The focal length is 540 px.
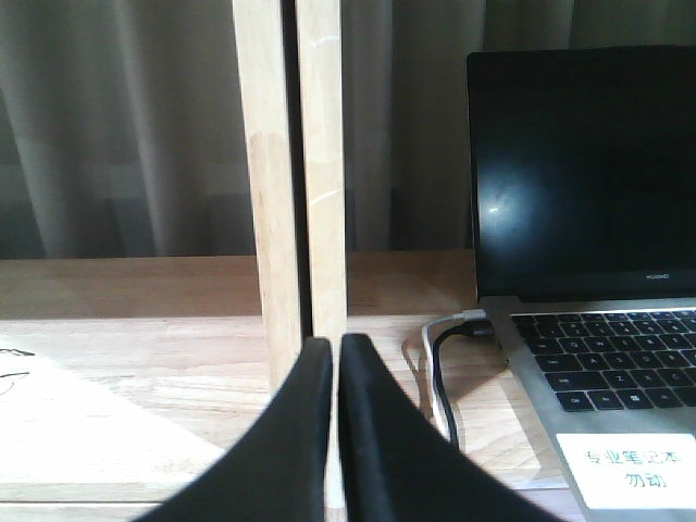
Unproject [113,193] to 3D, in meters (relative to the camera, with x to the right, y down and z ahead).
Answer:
(-0.265, -0.057, 0.652)

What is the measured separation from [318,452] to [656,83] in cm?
51.1

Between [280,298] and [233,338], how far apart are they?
213 mm

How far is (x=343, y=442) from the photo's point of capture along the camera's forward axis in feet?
0.328

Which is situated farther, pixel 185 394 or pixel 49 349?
pixel 49 349

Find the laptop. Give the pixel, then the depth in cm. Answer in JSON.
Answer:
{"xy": [587, 218], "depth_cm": 46.7}

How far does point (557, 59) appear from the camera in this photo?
0.470 meters

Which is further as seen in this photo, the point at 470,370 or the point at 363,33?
the point at 363,33

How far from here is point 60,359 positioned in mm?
427

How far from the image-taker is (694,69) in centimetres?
47.1

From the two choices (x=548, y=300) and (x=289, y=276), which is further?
(x=548, y=300)

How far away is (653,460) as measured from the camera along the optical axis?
30.3 cm

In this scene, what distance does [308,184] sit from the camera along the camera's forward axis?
22.6 cm

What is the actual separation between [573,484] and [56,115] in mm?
610

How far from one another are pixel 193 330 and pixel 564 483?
0.984ft

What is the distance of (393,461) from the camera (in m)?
0.071

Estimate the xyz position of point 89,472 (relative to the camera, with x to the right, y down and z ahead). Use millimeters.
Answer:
(-139, 133, 312)

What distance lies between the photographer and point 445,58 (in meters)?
0.578
